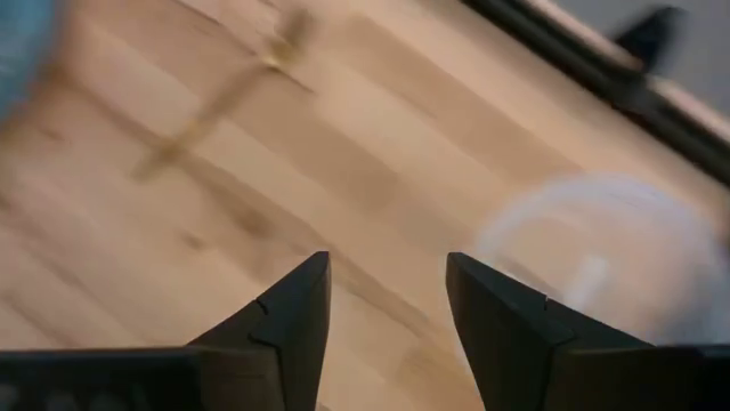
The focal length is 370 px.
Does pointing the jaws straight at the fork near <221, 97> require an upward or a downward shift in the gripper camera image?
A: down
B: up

B

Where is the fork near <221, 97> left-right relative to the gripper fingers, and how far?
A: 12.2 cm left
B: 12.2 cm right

A

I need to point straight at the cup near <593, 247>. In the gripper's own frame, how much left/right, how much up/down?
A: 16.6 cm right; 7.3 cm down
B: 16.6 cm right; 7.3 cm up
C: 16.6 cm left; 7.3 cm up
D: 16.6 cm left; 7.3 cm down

A

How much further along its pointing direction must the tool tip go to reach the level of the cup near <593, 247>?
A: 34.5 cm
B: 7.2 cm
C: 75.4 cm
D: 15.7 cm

D

